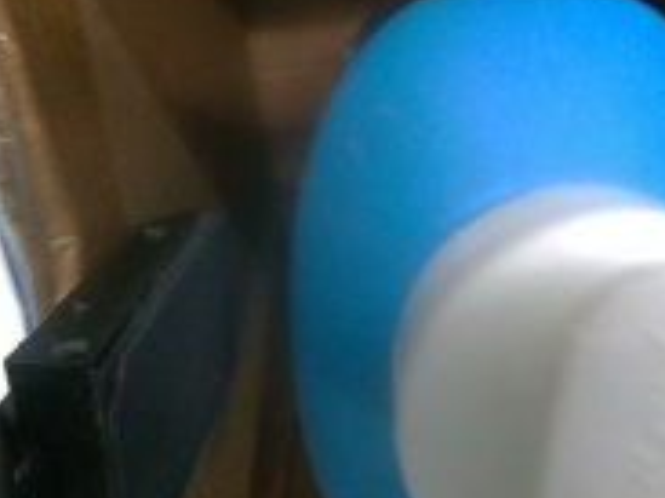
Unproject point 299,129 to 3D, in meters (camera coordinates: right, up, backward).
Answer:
(-0.010, 0.037, -0.243)

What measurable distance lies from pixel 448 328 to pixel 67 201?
0.163 feet

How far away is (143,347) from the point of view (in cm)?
7.3

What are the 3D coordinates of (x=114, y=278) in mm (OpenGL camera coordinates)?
(-21, -3, -81)

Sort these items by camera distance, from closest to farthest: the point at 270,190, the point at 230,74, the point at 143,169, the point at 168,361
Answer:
the point at 168,361 < the point at 143,169 < the point at 230,74 < the point at 270,190

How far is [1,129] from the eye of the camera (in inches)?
3.33

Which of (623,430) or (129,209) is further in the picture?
(129,209)

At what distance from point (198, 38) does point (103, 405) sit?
4.71 inches

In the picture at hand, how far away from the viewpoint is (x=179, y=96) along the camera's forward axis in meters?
0.149

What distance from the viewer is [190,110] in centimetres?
15.6

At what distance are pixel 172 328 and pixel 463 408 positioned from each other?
3.3cm

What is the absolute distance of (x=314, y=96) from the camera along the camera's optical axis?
0.240 metres

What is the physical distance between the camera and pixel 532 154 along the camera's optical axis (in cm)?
7.3

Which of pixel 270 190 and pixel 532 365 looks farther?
pixel 270 190

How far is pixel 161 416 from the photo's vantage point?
7.8 centimetres

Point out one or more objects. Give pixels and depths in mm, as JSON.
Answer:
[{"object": "cardboard box", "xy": [85, 45], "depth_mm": 106}, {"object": "white cap", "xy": [605, 408], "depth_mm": 58}, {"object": "blue bottle", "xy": [506, 154], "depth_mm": 73}]

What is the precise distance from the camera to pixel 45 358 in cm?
6.8
